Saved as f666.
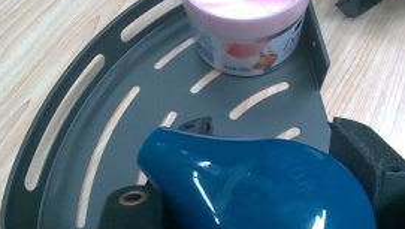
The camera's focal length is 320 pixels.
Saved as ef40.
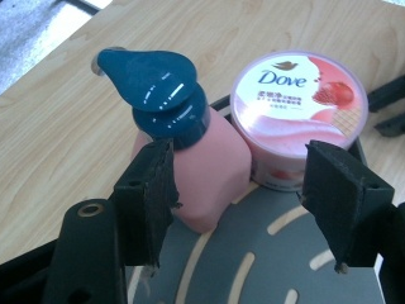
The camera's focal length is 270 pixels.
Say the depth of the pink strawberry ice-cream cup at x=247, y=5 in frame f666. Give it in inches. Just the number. 8.4
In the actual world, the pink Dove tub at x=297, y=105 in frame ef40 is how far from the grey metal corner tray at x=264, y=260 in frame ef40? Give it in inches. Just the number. 4.8
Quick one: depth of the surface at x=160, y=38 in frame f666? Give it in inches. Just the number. 11.7
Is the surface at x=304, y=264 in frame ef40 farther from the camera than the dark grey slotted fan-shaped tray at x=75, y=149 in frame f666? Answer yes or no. No.
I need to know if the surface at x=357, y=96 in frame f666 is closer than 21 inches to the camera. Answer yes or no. Yes.
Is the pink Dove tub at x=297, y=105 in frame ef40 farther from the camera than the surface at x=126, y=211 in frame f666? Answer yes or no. Yes.
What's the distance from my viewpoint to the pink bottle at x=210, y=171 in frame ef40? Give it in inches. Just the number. 6.4
